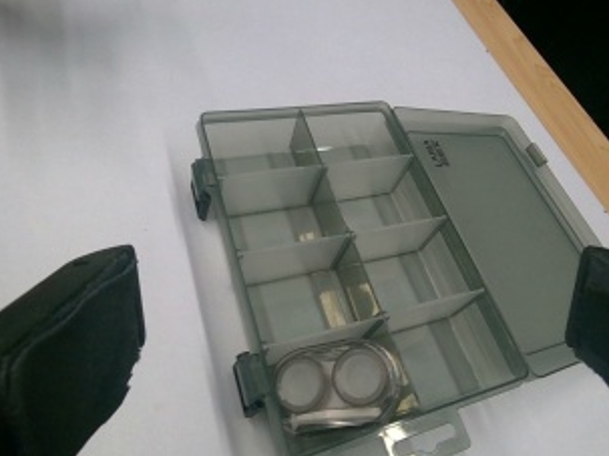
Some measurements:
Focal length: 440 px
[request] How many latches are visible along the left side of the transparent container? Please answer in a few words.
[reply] Two latches
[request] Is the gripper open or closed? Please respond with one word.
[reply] Open
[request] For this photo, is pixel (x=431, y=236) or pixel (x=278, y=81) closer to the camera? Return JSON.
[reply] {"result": "pixel (x=431, y=236)"}
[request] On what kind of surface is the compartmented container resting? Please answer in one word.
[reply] Table
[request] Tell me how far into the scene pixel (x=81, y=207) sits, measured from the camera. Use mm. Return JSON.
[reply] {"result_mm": 261}
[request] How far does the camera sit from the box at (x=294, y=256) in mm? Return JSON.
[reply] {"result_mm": 239}
